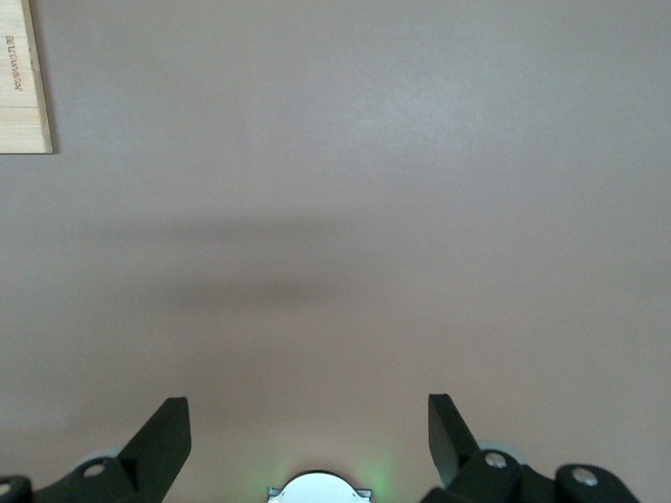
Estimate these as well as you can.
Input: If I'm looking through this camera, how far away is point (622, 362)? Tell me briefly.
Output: The depth of point (622, 362) is 652 mm.
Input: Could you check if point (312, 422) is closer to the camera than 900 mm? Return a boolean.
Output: True
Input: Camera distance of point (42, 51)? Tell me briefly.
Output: The depth of point (42, 51) is 570 mm.
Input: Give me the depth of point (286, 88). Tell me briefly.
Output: Point (286, 88) is at a depth of 574 mm.
